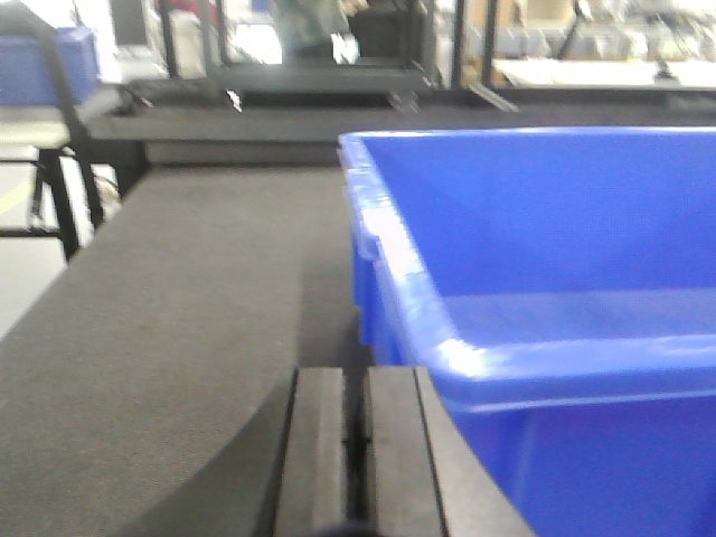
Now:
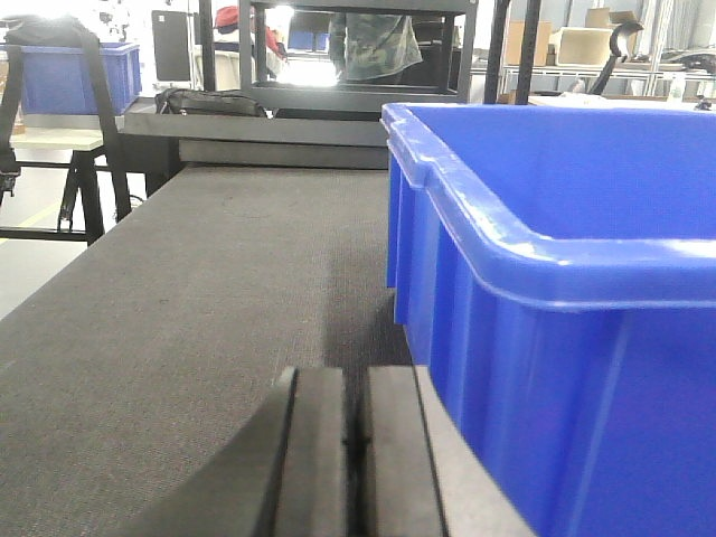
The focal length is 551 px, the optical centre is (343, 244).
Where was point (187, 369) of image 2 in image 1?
[171, 401]
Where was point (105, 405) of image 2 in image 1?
[98, 443]
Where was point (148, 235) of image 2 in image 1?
[122, 251]
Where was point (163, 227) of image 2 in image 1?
[137, 241]
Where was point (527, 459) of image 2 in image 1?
hidden
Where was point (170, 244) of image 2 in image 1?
[145, 260]
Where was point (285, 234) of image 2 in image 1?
[257, 244]
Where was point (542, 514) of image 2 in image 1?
out of view
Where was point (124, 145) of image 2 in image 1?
[89, 144]
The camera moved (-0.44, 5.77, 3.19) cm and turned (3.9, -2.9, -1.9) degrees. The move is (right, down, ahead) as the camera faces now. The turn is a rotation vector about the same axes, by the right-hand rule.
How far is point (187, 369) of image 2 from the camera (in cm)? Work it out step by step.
Match in image 1: (171, 401)
Lens distortion: small
With the camera's turn undone = (171, 401) rotated by (-3.9, 2.9, 1.9) degrees = (192, 434)
Shift in y = 434 − 369 = 65 px
Pixels from centre = 434 − 244 = 190 px
Depth = (focal length × move down − pixels from centre × move ahead) ÷ shift = (551 × 5.77 − 190 × 3.19) ÷ 65 = (3179.27 − 606.1) ÷ 65 = 2573.17 ÷ 65 = 39.6 cm
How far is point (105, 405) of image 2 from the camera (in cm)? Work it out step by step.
Match in image 1: (98, 443)
Lens distortion: small
With the camera's turn undone = (98, 443) rotated by (-3.9, 2.9, 1.9) degrees = (118, 474)
Shift in y = 474 − 405 = 69 px
Pixels from centre = 474 − 244 = 230 px
Depth = (focal length × move down − pixels from centre × move ahead) ÷ shift = (551 × 5.77 − 230 × 3.19) ÷ 69 = (3179.27 − 733.7) ÷ 69 = 2445.57 ÷ 69 = 35.4 cm
